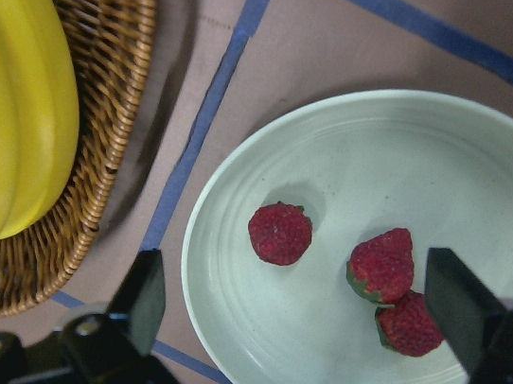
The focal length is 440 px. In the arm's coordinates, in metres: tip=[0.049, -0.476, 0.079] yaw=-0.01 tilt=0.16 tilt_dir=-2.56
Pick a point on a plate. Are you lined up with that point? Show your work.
Plate: at (438, 165)
Going straight down, the gripper lands at: (305, 195)
Error right in the picture ≈ 0.061 m
Error up in the picture ≈ 0.019 m
Picture right, in the arm's axes = (cos(yaw), sin(yaw)) = (cos(-0.01), sin(-0.01)) = (1.000, -0.010)
Picture up, in the arm's axes = (-sin(yaw), cos(yaw)) = (0.010, 1.000)
Move = error right × picture right + error up × picture up = 0.061 × (1.000, -0.010) + 0.019 × (0.010, 1.000) = (0.061, 0.018) m
Target = tip + move = (0.049, -0.476) + (0.061, 0.018) = (0.110, -0.458) m
Length of the move = √(0.061² + 0.018²) = 0.064 m
Lined up (within 0.02 m)? 0.064 ≥ 0.02, so no
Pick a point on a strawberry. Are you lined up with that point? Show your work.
Strawberry: at (280, 228)
Going straight down, the gripper lands at: (305, 195)
Error right in the picture ≈ -0.010 m
Error up in the picture ≈ -0.009 m
Picture right, in the arm's axes = (cos(yaw), sin(yaw)) = (cos(-0.01), sin(-0.01)) = (1.000, -0.010)
Picture up, in the arm's axes = (-sin(yaw), cos(yaw)) = (0.010, 1.000)
Move = error right × picture right + error up × picture up = -0.010 × (1.000, -0.010) + (-0.009) × (0.010, 1.000) = (-0.010, -0.009) m
Target = tip + move = (0.049, -0.476) + (-0.010, -0.009) = (0.039, -0.485) m
Length of the move = √((-0.010)² + (-0.009)²) = 0.013 m
Lined up (within 0.02 m)? 0.013 < 0.02, so yes
